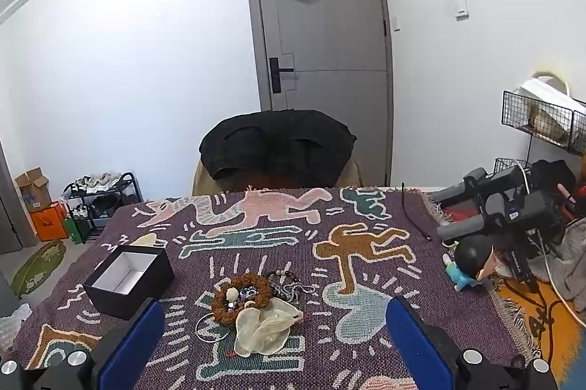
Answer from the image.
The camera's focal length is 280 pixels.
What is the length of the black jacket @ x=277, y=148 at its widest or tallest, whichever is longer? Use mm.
Maybe 476 mm.

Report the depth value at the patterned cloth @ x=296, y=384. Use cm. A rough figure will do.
The camera is 27 cm from the patterned cloth @ x=296, y=384.

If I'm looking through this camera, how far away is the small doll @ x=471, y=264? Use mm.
I'd estimate 315 mm.

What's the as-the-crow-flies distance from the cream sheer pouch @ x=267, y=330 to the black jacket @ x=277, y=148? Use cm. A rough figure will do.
It's about 63 cm.

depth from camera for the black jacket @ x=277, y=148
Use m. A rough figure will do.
It's about 0.84 m away.

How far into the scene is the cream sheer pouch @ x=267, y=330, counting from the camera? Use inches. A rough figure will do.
The cream sheer pouch @ x=267, y=330 sits about 13 in away.

